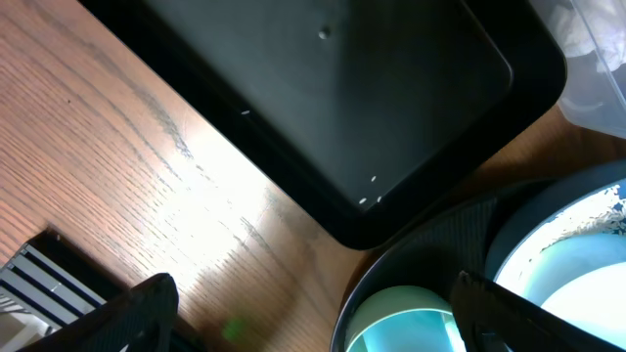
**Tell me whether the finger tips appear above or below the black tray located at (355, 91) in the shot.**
Below

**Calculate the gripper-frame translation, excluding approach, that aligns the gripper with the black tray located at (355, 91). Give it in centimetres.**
Right by 3.1 cm, then up by 2.4 cm

